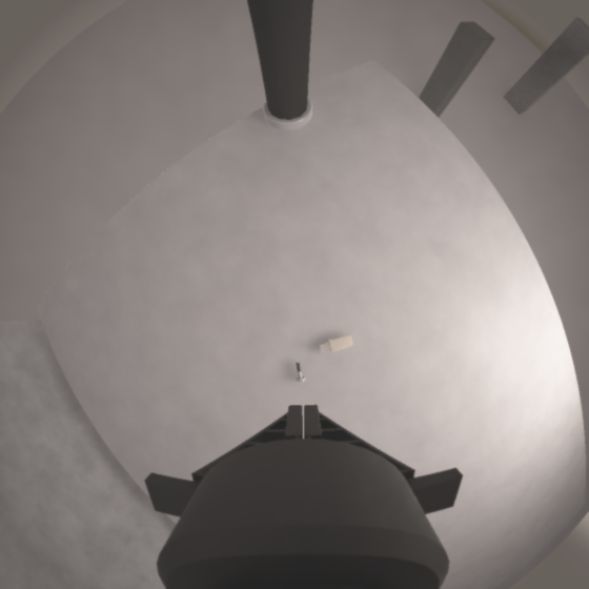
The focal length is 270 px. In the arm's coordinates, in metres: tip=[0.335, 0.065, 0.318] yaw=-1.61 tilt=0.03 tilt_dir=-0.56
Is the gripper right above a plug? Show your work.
Plug: at (337, 343)
Going straight down, the gripper lands at: (300, 344)
Gap right in the picture ≈ 0.054 m
Gap up in the picture ≈ 0.003 m
Picture right, in the arm's axes = (cos(yaw), sin(yaw)) = (cos(-1.61), sin(-1.61)) = (-0.039, -0.999)
Picture up, in the arm's axes = (-sin(yaw), cos(yaw)) = (0.999, -0.039)
Move = gap right · picture right + gap up · picture up = 0.054 · (-0.039, -0.999) + 0.003 · (0.999, -0.039) = (0.001, -0.054) m
Goal = tip + move = (0.335, 0.065) + (0.001, -0.054) = (0.336, 0.011) m
Length of the move = √(0.001² + (-0.054)²) = 0.054 m
Lined up (within 0.02 m)? 0.054 ≥ 0.02, so no
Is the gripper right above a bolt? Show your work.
Bolt: at (299, 373)
Going straight down, the gripper lands at: (300, 344)
Gap right in the picture ≈ -0.002 m
Gap up in the picture ≈ -0.042 m
Picture right, in the arm's axes = (cos(yaw), sin(yaw)) = (cos(-1.61), sin(-1.61)) = (-0.039, -0.999)
Picture up, in the arm's axes = (-sin(yaw), cos(yaw)) = (0.999, -0.039)
Move = gap right · picture right + gap up · picture up = -0.002 · (-0.039, -0.999) + (-0.042) · (0.999, -0.039) = (-0.042, 0.004) m
Goal = tip + move = (0.335, 0.065) + (-0.042, 0.004) = (0.293, 0.069) m
Length of the move = √((-0.042)² + 0.004²) = 0.042 m
Lined up (within 0.02 m)? 0.042 ≥ 0.02, so no
